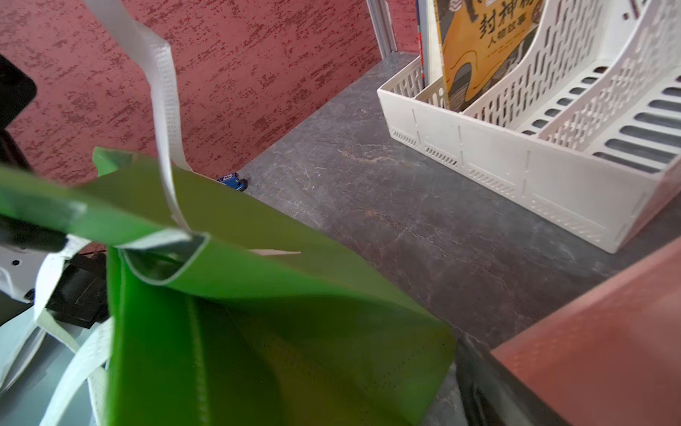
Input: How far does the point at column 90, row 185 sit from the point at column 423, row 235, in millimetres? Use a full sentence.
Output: The point at column 90, row 185 lies at a distance from the point at column 423, row 235 of about 300 millimetres.
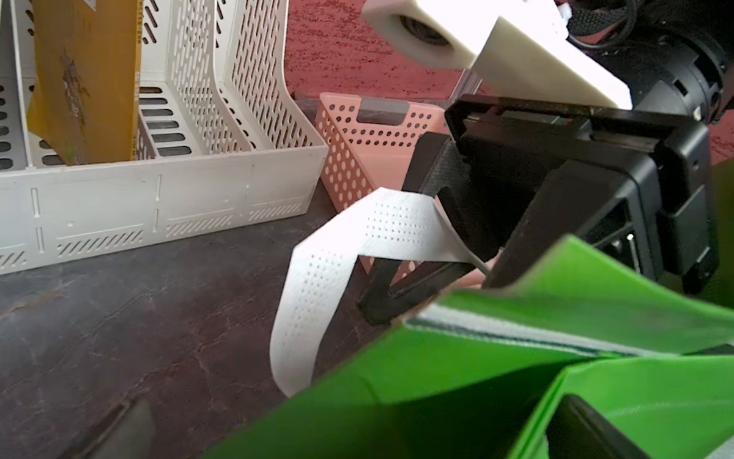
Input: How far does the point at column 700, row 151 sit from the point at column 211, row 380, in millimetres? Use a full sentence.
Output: The point at column 700, row 151 lies at a distance from the point at column 211, row 380 of about 309 millimetres.
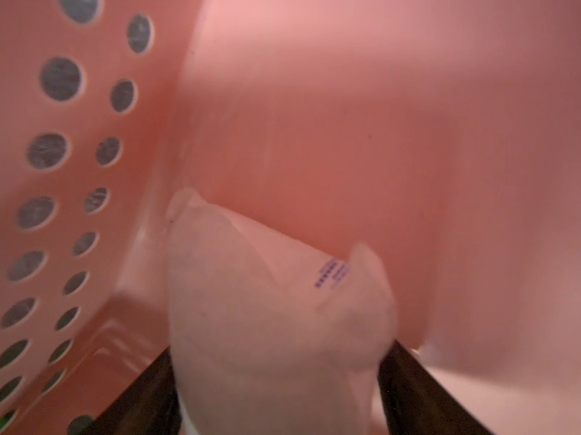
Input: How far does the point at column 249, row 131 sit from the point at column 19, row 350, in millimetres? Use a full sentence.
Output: The point at column 249, row 131 lies at a distance from the point at column 19, row 350 of about 94 millimetres.
